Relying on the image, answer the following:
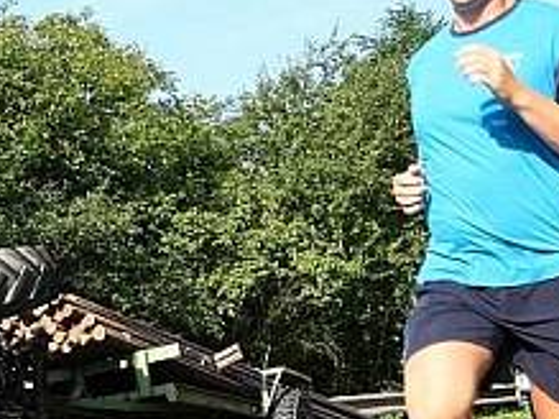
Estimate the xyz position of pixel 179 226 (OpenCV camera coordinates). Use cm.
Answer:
(-174, 29, 2643)

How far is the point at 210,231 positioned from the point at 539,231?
73.8 feet

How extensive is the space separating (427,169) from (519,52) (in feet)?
1.46

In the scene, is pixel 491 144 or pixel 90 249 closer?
pixel 491 144

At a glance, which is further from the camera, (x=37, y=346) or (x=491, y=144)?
(x=37, y=346)

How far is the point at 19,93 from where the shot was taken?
85.3 feet

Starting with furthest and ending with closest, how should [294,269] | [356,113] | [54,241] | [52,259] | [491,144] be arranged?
[356,113] > [294,269] > [54,241] > [52,259] > [491,144]

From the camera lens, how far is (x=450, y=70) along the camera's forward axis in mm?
4618

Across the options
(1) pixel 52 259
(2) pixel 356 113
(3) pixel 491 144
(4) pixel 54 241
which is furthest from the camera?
(2) pixel 356 113

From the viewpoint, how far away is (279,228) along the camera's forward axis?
27.6 m

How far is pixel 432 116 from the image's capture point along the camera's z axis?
4.63 metres

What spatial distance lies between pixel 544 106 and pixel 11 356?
7.22m

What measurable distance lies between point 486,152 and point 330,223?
2503 cm

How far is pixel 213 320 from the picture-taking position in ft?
87.3

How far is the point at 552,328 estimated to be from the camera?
4.45 metres

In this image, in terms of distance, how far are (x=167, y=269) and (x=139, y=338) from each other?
41.3ft

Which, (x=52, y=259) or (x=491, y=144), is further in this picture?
(x=52, y=259)

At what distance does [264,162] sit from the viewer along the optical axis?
3359cm

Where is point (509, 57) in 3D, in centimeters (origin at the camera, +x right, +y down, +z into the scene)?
(65, -43, 449)

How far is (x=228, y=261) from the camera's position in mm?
27115

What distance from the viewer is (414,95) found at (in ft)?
15.6

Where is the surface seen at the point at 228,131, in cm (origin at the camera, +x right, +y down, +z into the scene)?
(-117, -175, 3439)

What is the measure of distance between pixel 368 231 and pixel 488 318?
25578 mm
